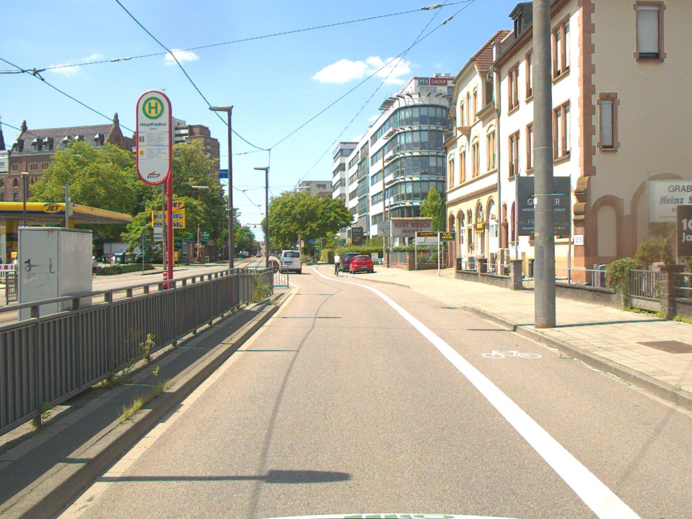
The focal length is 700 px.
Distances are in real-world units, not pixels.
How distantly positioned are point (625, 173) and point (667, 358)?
1953 cm

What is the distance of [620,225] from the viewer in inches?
1068

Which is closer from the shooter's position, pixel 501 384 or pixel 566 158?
pixel 501 384

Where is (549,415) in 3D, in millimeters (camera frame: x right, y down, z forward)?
(1941, 1417, 6619)

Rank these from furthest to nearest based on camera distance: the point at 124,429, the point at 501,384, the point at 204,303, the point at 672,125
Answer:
the point at 672,125
the point at 204,303
the point at 501,384
the point at 124,429

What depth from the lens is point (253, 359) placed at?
32.8ft

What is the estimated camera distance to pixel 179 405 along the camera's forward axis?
6.96 metres

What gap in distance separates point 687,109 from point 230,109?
19.5 m

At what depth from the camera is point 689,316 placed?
1324 centimetres

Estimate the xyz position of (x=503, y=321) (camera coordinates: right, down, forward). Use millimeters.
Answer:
(3521, 1333, 15514)

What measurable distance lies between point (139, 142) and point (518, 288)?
59.4 ft

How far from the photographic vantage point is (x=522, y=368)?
9.37 meters

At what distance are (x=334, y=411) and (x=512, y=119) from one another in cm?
3195

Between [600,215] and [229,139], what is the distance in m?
16.7

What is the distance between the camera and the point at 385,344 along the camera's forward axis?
11.7 meters

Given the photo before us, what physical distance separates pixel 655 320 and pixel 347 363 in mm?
7156

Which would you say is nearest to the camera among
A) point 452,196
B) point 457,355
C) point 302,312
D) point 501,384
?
point 501,384

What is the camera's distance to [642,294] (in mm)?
15523

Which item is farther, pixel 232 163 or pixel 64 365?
pixel 232 163

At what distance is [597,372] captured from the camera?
9.07 m

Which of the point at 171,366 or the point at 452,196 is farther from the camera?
the point at 452,196

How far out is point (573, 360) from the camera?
1006 centimetres

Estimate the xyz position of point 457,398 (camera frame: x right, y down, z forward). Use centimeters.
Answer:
(118, 139, 734)
